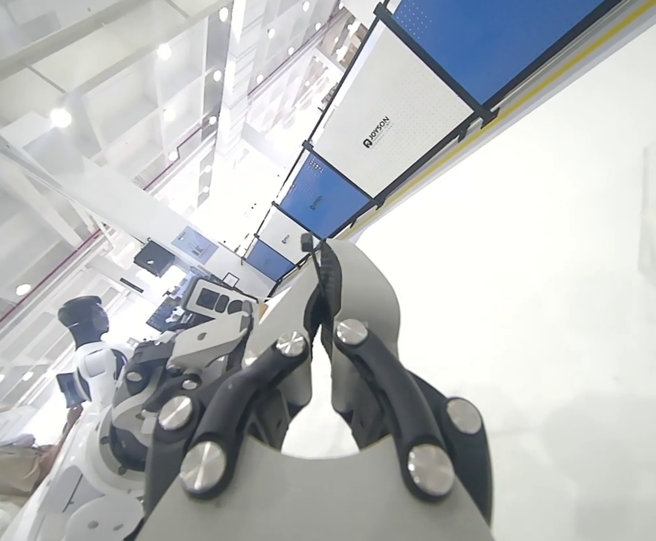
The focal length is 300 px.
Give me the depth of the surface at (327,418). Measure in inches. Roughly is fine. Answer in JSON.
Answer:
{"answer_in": 14}
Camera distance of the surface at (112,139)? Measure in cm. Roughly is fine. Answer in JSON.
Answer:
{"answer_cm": 376}
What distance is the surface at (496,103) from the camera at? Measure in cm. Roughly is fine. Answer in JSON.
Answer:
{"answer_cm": 197}
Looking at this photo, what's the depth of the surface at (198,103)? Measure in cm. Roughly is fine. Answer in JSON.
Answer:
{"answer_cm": 448}
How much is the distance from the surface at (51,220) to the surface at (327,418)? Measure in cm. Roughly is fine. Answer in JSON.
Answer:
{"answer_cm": 516}
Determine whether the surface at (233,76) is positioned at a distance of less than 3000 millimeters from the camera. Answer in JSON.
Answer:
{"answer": false}
